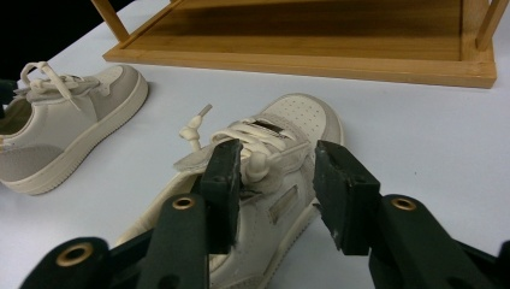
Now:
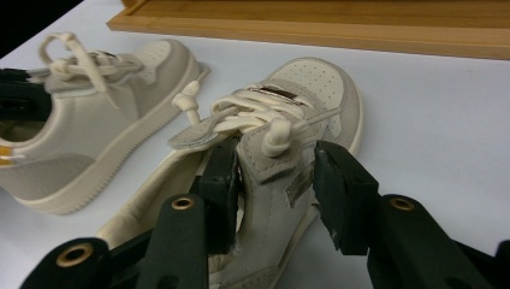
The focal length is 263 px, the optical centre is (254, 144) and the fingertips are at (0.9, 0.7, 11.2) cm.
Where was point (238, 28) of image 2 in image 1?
[210, 59]
